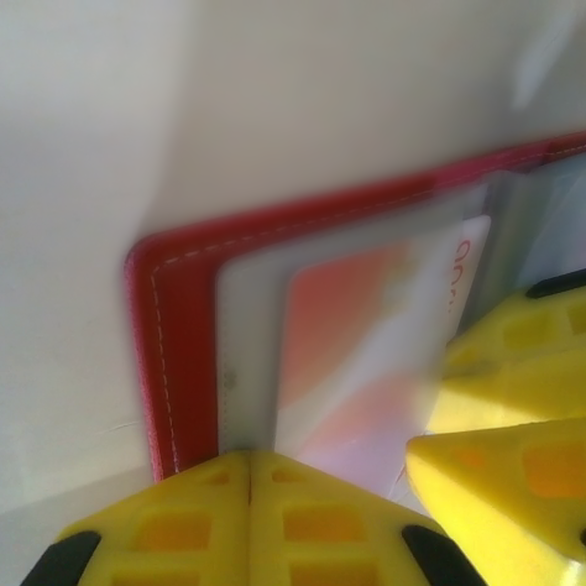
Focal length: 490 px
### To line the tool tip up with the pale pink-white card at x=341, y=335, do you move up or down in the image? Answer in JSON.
{"value": "up"}

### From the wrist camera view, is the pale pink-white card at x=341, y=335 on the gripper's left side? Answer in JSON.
{"value": false}

